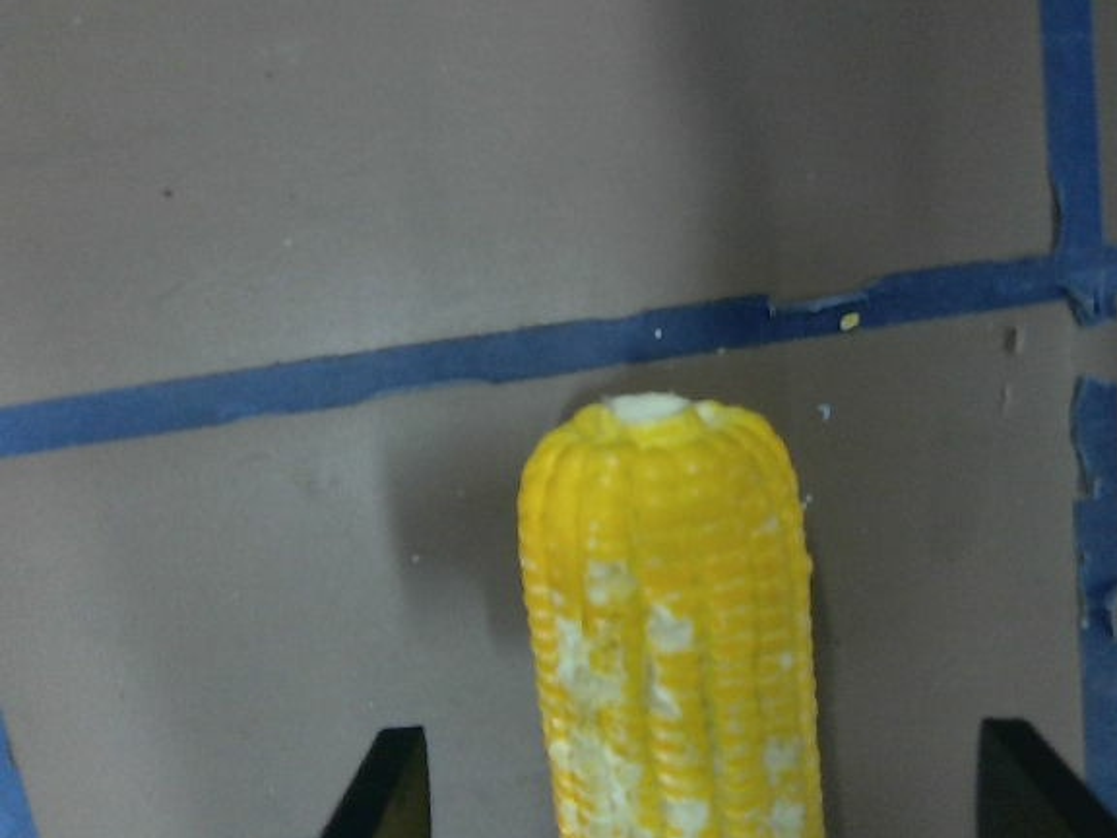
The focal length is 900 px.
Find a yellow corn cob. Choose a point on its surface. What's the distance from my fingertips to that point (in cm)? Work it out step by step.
Where the fingertips would meet: pixel (695, 745), depth ≈ 16.0 cm
Yellow corn cob: pixel (666, 563), depth ≈ 13.5 cm
Ahead = object depth - fingertip depth = 13.5 - 16.0 = -2.5 cm
Right of the fingertips ≈ -0.6 cm
Down from the fingertips ≈ -3.6 cm
Total distance = sqrt(ahead^2 + right^2 + down^2) = sqrt((-2.5)^2 + (-0.6)^2 + (-3.6)^2) = 4.4 cm
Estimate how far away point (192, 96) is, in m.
0.166
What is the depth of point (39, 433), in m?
0.178
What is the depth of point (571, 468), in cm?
14.4
